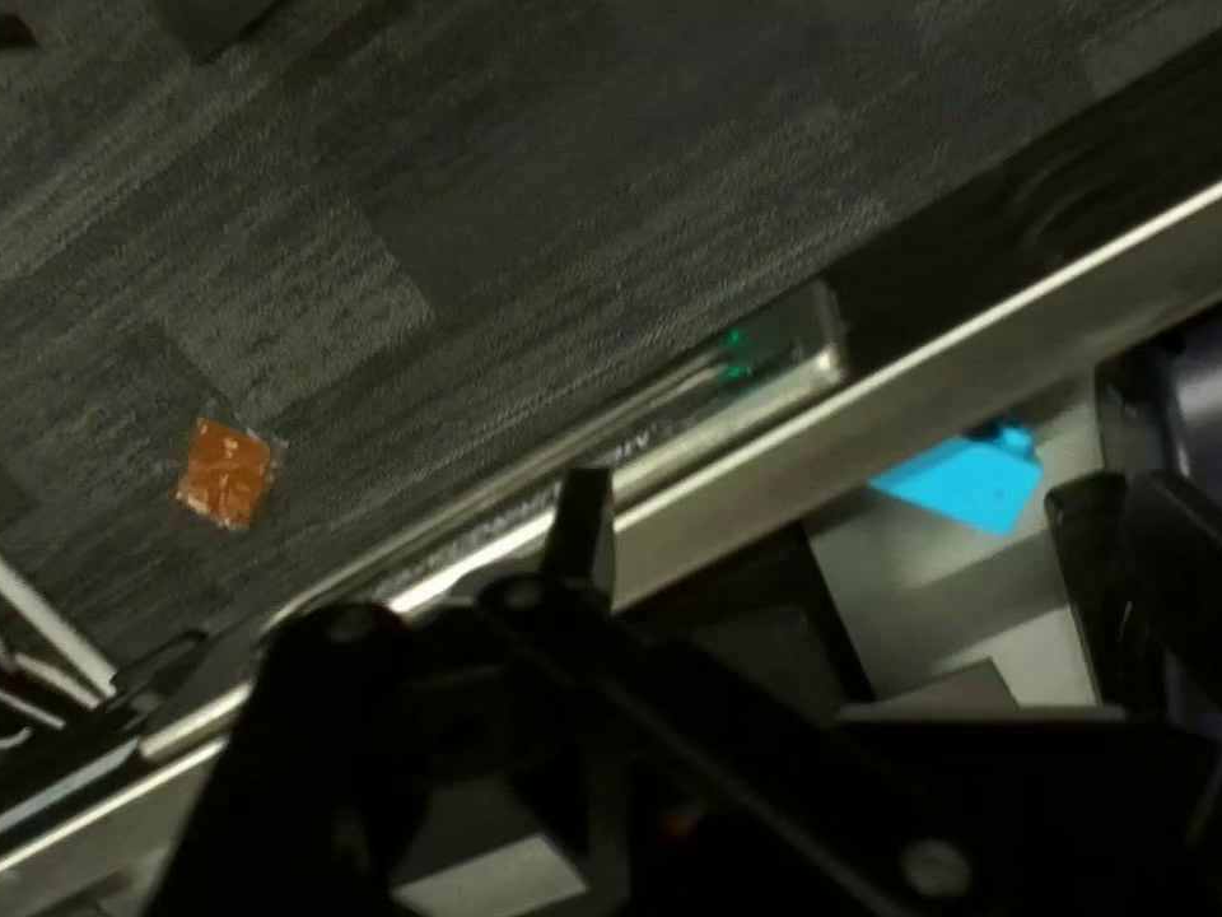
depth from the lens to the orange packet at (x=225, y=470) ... 1.313 m
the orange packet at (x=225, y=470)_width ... 0.116 m
